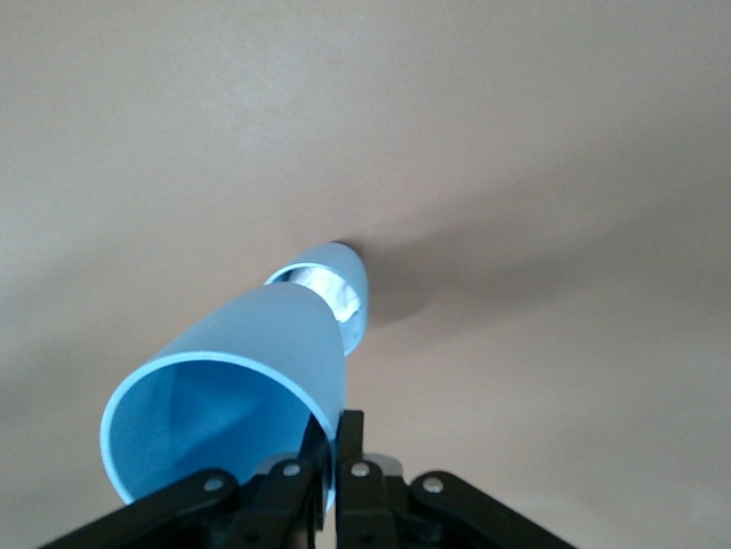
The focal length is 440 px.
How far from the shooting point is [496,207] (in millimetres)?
380

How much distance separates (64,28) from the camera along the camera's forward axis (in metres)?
0.365

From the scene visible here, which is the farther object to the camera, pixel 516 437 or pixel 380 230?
pixel 516 437

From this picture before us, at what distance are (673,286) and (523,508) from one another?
0.281 m

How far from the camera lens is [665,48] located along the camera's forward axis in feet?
1.086

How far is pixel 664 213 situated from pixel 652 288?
68mm

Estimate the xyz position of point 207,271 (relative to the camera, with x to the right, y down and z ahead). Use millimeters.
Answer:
(-155, -4, 424)

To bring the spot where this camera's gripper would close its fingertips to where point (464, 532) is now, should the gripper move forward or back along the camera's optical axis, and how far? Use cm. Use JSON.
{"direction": "back", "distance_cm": 6.9}

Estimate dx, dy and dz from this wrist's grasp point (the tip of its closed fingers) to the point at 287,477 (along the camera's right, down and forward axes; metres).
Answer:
(-0.010, -0.008, -0.050)

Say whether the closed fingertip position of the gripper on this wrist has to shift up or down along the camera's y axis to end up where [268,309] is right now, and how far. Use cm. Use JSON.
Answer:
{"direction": "up", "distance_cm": 4.7}

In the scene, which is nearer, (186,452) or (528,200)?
(186,452)

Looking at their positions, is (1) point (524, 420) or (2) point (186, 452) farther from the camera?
(1) point (524, 420)

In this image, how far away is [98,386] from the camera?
48.0 centimetres

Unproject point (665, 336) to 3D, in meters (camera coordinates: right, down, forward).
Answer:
(0.274, 0.056, 0.404)

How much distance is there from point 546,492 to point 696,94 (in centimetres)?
40.0

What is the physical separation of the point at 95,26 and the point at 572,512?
0.656 metres

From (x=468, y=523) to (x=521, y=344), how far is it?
346 mm

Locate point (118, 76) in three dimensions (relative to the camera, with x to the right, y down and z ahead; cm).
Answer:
(-21.3, -17.1, 37.4)

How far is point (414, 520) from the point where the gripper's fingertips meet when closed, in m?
0.061

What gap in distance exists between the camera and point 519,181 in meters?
0.372

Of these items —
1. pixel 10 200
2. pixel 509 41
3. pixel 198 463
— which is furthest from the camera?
pixel 10 200

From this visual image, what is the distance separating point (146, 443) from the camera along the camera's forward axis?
0.532ft

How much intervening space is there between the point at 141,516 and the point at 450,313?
34.3cm

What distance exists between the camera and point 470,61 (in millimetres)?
346

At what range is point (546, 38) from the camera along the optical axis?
1.103ft

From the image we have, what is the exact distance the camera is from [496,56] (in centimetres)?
34.3

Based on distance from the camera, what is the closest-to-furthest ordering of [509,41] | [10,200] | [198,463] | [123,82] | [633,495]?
[198,463], [509,41], [123,82], [10,200], [633,495]
